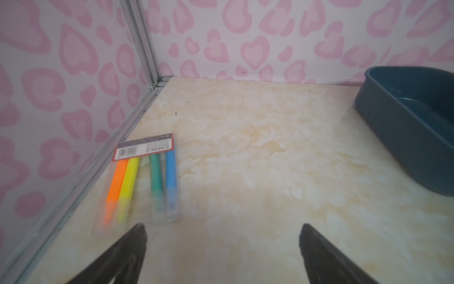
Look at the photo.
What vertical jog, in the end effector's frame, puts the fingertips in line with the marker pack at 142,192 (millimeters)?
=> down: 68
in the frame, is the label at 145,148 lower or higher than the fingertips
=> higher
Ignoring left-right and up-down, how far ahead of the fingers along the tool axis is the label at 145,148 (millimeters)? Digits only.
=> 162
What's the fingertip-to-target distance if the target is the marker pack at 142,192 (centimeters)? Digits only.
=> 16.6
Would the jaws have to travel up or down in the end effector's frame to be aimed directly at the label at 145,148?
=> down
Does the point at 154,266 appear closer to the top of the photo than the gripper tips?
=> no
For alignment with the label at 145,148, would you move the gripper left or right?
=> left
